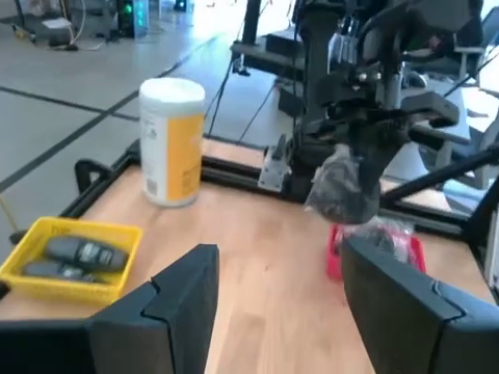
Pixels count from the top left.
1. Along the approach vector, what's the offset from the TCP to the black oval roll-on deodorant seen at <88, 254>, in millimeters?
318 millimeters
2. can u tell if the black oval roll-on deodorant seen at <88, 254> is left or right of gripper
Left
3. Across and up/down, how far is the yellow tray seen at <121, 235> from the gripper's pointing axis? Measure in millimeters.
199 millimeters to the left, then 179 millimeters down
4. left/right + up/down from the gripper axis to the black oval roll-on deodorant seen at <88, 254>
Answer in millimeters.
235 millimeters to the left, then 191 millimeters down
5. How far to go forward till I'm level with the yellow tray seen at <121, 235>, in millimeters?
352 millimeters
